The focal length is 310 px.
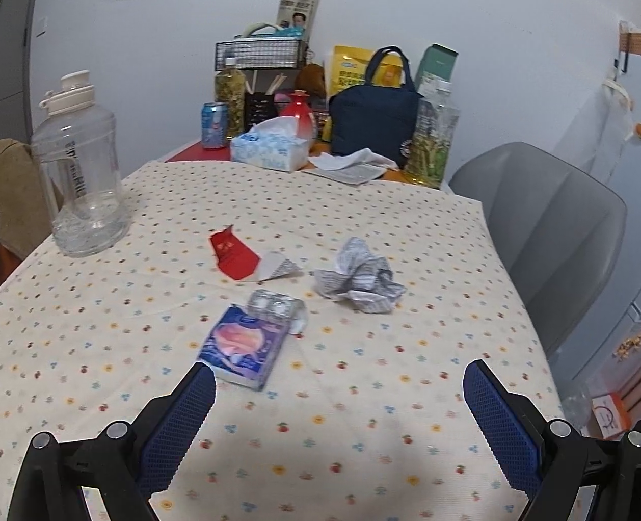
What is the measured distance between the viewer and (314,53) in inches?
33.19

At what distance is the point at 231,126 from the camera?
2.497 feet

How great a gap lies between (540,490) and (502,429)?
0.034m

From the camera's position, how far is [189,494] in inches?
5.55

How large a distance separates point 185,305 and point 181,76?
988 millimetres

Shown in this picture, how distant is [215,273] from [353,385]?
184 millimetres

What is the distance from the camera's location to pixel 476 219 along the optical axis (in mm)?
532

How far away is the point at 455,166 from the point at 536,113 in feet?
1.273

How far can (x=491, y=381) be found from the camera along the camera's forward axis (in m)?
0.087

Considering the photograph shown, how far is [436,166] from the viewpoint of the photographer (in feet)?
1.959

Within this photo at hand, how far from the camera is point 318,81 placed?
84.2 cm

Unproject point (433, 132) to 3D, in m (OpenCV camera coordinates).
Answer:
(0.221, -0.256, 0.558)

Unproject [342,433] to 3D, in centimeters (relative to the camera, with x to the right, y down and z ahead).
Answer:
(1.4, 11.8, 19.2)

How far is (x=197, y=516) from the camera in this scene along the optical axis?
0.427 ft

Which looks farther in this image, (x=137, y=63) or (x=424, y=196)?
(x=137, y=63)

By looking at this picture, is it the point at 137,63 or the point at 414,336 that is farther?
the point at 137,63

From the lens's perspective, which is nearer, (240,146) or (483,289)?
(483,289)
